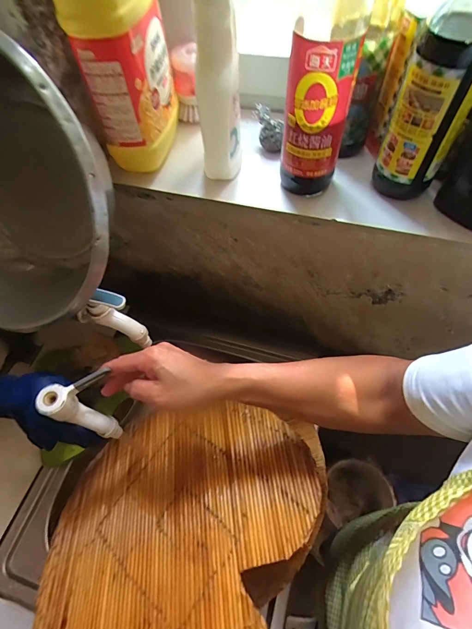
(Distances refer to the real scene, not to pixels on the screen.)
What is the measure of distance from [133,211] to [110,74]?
17.2 centimetres

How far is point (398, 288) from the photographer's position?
1.471 feet

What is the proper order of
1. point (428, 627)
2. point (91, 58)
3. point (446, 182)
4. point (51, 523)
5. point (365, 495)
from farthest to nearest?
point (365, 495) > point (51, 523) > point (446, 182) > point (91, 58) > point (428, 627)

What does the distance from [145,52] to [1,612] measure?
2.363 ft

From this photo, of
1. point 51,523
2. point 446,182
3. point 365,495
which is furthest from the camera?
point 365,495

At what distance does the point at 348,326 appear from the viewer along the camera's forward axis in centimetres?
54.2

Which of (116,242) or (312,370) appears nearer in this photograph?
(312,370)

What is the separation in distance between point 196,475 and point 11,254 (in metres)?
0.387

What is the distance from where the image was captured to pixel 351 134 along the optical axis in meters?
0.409

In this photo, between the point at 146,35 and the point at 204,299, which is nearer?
the point at 146,35

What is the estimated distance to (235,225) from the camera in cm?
43.9

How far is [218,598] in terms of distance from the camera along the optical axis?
0.372 metres

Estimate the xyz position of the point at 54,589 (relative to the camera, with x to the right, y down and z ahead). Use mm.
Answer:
(-230, 349, 430)

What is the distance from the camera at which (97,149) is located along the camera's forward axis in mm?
359

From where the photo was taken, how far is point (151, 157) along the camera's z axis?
0.411 metres

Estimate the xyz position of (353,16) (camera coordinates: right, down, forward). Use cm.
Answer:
(10.5, -26.5, 30.1)

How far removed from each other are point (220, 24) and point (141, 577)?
1.959 feet

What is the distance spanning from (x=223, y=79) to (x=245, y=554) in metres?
0.516

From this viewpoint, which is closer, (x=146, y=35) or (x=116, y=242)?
(x=146, y=35)

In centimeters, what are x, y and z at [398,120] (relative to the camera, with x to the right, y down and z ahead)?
(16.0, -19.1, 33.3)

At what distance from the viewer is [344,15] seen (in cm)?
31.4

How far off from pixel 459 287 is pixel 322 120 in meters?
0.260

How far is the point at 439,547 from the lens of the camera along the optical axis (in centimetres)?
21.2
